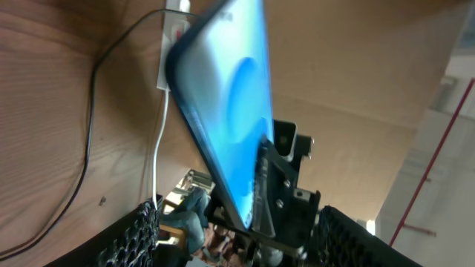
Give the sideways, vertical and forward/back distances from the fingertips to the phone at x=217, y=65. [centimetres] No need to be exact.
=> Left: 1 cm, up: 6 cm, forward: 2 cm.
